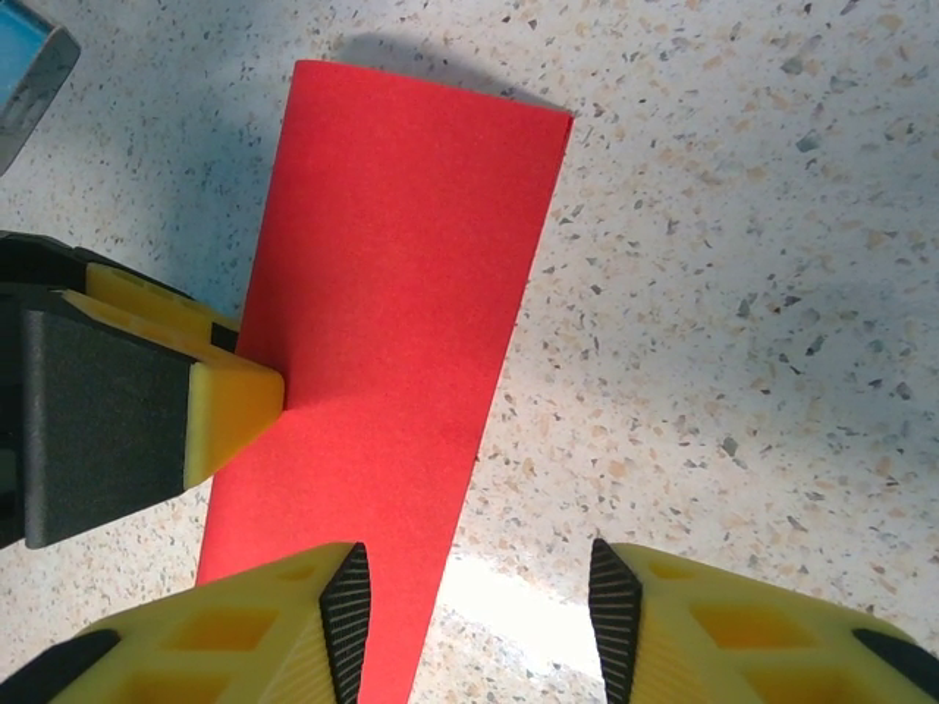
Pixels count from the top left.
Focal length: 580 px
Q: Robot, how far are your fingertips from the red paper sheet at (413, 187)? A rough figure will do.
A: About 4 in straight-line.
